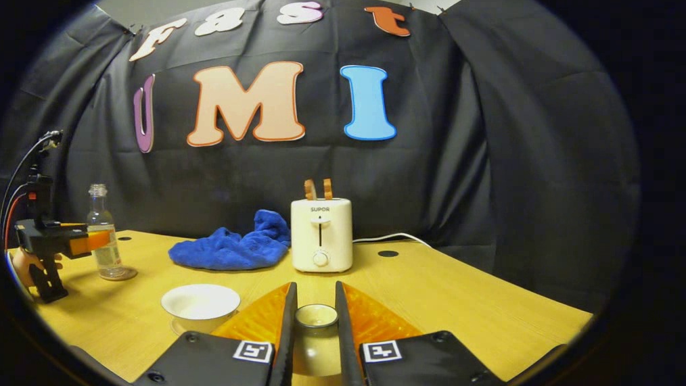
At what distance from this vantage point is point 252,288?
33.6 cm

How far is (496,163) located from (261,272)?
79.6 cm

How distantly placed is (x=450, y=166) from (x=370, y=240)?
1.268ft

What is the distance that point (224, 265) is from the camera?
1.276 ft

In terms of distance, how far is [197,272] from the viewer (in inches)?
14.16

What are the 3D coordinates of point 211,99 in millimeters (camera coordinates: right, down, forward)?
(-426, -357, 558)

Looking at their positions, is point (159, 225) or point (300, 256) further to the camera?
point (159, 225)

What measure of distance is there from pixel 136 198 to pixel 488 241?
1292 millimetres

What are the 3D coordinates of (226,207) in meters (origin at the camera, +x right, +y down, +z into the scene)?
(-0.381, 0.057, 0.635)

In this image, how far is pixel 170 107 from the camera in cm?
52.5

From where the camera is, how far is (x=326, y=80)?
628mm

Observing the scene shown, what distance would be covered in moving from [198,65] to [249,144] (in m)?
0.437

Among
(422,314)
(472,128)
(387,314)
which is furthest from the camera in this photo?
(472,128)

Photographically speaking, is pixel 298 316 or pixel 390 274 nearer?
pixel 298 316

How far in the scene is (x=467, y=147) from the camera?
2.117 feet

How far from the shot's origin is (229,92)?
56.9 cm

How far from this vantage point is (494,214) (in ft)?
2.037

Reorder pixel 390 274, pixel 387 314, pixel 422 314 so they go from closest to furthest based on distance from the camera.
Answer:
pixel 387 314 → pixel 422 314 → pixel 390 274

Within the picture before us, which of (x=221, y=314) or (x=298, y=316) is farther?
(x=221, y=314)

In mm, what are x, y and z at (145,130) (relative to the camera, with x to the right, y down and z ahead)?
(-690, -255, 501)

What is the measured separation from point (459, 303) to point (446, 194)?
18.71 inches

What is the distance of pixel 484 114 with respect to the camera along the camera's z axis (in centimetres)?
63.2

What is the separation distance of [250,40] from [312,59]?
276 mm
